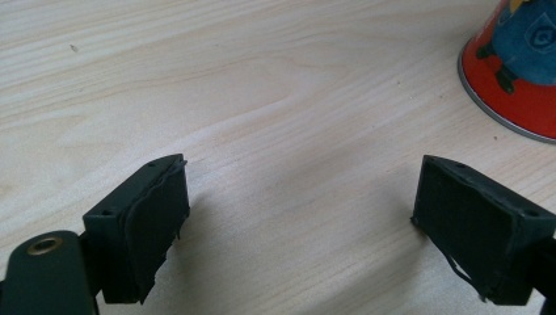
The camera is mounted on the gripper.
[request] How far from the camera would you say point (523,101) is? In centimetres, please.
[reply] 10.9cm
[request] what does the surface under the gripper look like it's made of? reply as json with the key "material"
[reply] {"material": "wood"}
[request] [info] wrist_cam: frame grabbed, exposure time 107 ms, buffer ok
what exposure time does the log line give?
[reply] 107 ms
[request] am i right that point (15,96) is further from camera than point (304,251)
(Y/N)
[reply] Y
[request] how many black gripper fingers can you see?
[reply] there are two black gripper fingers.
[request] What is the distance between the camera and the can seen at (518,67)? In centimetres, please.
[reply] 10.5cm
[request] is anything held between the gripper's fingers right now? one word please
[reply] no
